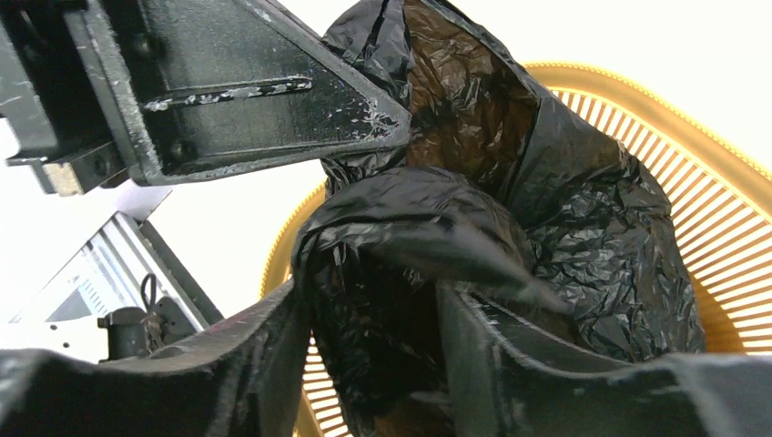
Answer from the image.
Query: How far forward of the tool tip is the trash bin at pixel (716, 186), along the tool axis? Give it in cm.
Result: 5.6 cm
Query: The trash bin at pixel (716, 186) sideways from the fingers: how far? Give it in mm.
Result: 168 mm right
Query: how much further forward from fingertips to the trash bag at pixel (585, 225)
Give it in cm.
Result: 4.7 cm
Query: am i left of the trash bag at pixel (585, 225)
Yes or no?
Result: yes
